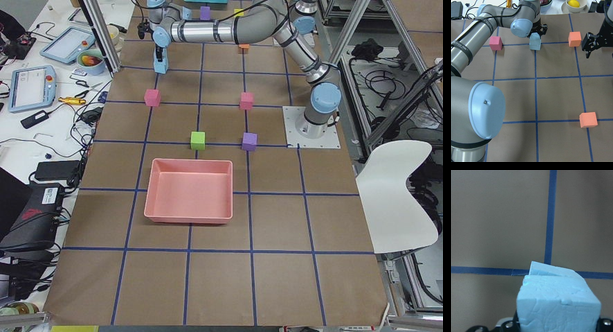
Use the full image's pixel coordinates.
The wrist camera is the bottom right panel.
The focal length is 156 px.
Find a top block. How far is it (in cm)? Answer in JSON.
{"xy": [558, 305], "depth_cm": 12.3}
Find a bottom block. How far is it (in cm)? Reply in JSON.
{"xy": [550, 270], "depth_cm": 20.6}
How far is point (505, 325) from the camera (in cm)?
11.1
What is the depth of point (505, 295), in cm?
22.6
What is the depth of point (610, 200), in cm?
23.0
